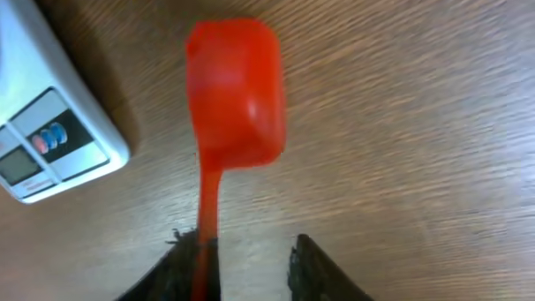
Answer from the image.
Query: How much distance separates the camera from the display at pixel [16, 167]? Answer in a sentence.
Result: The distance from the camera to the display at pixel [16, 167] comes out to 22.9 cm.
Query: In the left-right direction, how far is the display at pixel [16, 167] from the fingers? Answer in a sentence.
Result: The horizontal offset in the image from the tool tip to the display at pixel [16, 167] is 19.0 cm left.
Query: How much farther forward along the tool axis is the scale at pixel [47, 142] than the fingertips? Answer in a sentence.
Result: Counting only the direction the gripper points, the scale is ahead of the jaw tips by 10.7 cm.
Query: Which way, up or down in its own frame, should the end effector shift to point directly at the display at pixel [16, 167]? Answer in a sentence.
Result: In the gripper frame, the vertical direction toward the display at pixel [16, 167] is down.
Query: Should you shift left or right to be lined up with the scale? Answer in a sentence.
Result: For alignment with the scale, the direction of travel is left.
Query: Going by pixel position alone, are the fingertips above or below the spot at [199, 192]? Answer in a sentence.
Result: The fingertips appear below the spot at [199, 192] in the image.
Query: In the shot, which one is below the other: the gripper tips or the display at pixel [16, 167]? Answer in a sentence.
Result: The gripper tips appear below the display at pixel [16, 167] in the shot.
